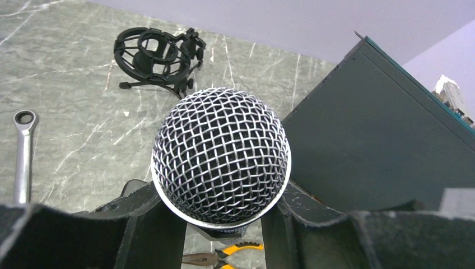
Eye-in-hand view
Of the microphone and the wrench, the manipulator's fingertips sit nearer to the microphone.
